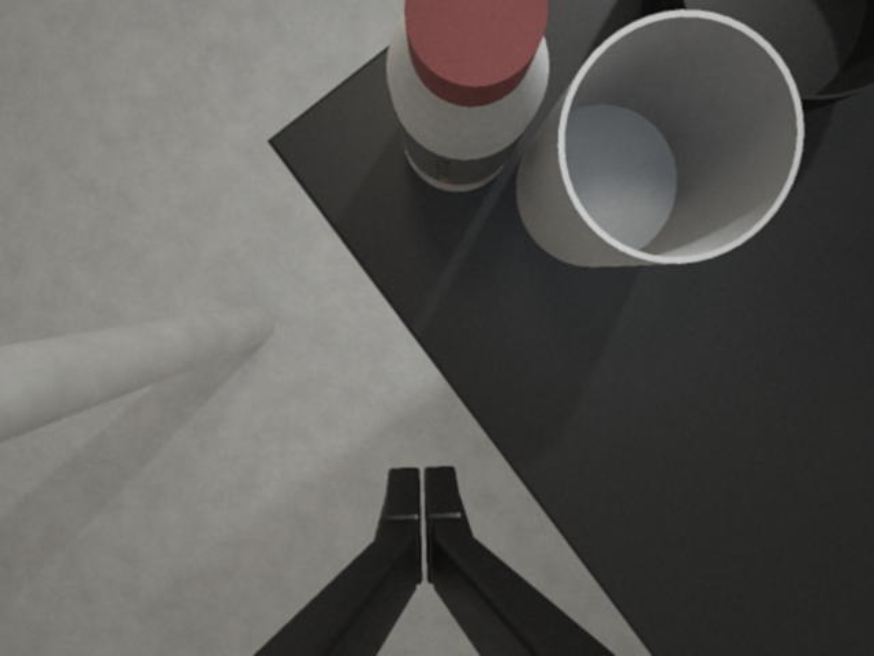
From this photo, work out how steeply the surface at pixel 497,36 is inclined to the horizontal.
roughly 0 deg
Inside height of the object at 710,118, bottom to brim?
roughly 6.4 centimeters
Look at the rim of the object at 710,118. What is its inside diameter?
roughly 6.0 centimeters
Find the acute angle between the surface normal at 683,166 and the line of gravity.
roughly 89 deg
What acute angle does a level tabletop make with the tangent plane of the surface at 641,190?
roughly 0 deg
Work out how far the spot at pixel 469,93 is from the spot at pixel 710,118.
roughly 9.7 centimeters
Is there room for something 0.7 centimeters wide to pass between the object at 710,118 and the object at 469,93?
no
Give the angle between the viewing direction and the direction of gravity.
roughly 6 deg
